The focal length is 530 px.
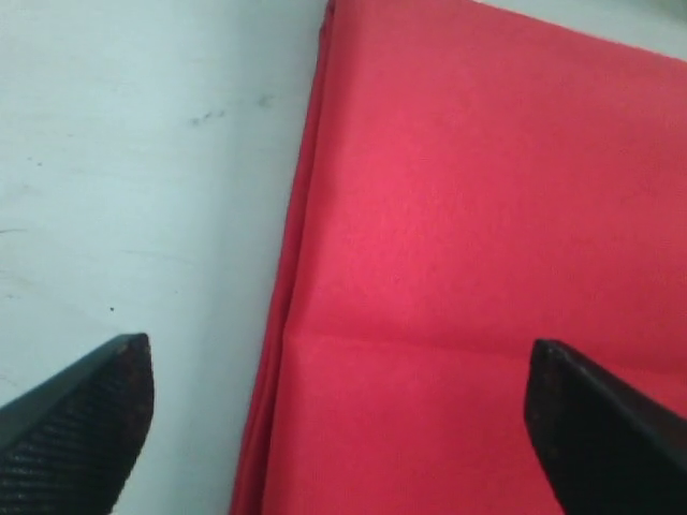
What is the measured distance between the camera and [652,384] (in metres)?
0.213

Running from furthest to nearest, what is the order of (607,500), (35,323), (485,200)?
(485,200) → (35,323) → (607,500)

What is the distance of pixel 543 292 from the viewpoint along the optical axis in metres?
0.206

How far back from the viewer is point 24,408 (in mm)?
83

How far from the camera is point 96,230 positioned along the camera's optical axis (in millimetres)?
187

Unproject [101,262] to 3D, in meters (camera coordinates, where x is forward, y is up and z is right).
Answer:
(0.186, -0.010, -0.084)

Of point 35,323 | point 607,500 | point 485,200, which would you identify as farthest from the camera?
point 485,200

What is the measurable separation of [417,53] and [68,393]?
165 mm

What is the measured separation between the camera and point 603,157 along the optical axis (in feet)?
0.714

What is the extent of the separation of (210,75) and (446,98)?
91 mm

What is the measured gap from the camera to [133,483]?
0.178 meters

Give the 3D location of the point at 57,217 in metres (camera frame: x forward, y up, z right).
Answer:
(0.186, 0.006, -0.099)

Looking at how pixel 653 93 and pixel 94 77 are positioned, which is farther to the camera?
pixel 653 93

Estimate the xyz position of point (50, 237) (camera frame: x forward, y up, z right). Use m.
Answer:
(0.184, -0.001, -0.100)

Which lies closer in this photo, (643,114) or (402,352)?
(402,352)

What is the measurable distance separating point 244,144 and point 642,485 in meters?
0.165

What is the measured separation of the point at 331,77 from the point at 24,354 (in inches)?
5.56

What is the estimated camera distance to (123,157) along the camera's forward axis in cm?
19.3

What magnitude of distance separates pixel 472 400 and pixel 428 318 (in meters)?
0.035

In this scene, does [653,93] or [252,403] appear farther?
[653,93]

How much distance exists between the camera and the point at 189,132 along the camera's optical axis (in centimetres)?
19.9

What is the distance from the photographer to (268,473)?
0.569ft

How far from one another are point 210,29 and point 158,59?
0.94 inches
